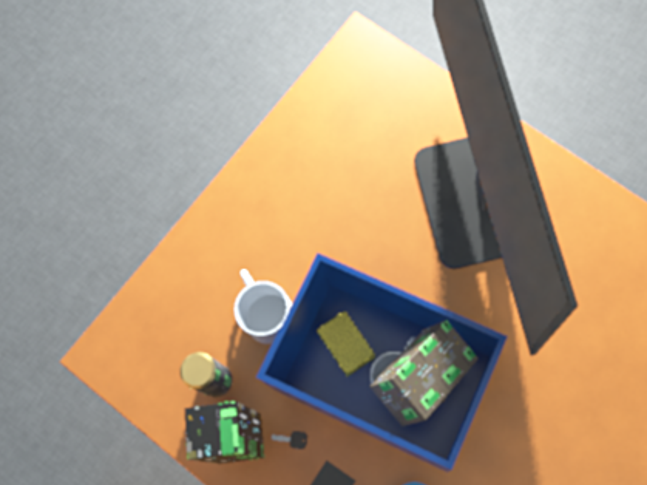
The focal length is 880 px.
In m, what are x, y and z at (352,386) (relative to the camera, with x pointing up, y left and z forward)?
(-0.229, -0.047, 1.406)

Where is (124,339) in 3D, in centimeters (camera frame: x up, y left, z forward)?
(-15.8, 32.6, 146.8)

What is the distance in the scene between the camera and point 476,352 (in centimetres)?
140.0

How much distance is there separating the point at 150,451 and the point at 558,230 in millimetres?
1256

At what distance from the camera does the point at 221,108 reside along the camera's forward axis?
2.464 meters

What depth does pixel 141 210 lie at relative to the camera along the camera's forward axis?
2405 mm

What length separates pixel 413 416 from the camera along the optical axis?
4.036 feet

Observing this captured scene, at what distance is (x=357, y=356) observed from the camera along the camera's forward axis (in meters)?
1.383

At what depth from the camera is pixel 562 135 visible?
234.2 centimetres

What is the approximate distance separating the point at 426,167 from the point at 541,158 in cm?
19.5

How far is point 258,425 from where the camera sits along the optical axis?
137.6 centimetres

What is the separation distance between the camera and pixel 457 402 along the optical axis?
1.382 m

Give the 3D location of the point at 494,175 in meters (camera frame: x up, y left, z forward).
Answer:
(0.092, -0.236, 1.202)

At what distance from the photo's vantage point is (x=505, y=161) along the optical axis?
1099 mm

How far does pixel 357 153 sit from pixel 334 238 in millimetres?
157
